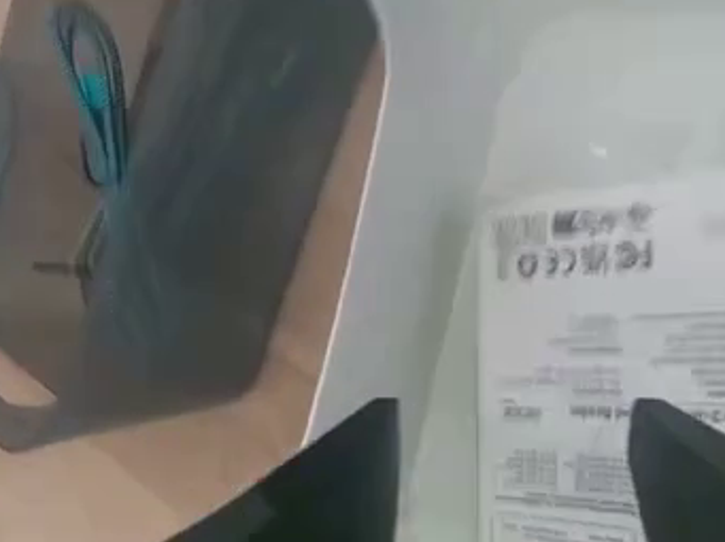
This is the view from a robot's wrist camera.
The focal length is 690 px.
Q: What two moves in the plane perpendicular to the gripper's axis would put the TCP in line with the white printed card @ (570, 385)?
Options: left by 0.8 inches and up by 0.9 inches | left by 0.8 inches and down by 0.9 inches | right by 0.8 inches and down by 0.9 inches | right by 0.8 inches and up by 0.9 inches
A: right by 0.8 inches and down by 0.9 inches
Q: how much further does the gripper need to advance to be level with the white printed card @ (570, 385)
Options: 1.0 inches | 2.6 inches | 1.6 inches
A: 2.6 inches
